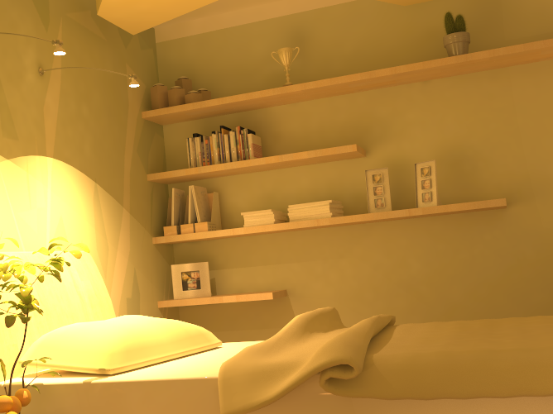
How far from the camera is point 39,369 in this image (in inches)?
116

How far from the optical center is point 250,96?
441cm

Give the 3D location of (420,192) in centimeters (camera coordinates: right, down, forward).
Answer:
(81, -8, 421)

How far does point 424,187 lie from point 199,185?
1.47 meters

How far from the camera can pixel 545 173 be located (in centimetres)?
419

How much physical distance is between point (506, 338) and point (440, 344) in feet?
0.70

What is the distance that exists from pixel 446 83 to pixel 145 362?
256 centimetres

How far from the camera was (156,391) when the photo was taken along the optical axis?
2440mm

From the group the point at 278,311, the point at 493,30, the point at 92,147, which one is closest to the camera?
the point at 92,147

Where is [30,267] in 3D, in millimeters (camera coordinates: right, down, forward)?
(-921, 226, 2693)

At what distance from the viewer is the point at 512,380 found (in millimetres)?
2076

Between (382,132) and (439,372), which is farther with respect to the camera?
(382,132)

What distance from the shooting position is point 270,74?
4.70 meters

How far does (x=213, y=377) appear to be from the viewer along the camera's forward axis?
2.39 m

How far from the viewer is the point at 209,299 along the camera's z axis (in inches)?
174

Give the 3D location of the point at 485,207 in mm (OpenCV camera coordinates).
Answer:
(1109, 6, 3986)

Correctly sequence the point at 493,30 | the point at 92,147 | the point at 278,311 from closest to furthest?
the point at 92,147 < the point at 493,30 < the point at 278,311

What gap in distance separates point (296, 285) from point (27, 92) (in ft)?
6.61

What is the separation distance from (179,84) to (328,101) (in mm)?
969

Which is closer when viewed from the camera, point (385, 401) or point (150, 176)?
point (385, 401)

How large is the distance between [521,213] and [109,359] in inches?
102

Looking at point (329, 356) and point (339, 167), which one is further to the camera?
point (339, 167)

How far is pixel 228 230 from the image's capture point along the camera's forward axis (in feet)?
14.5
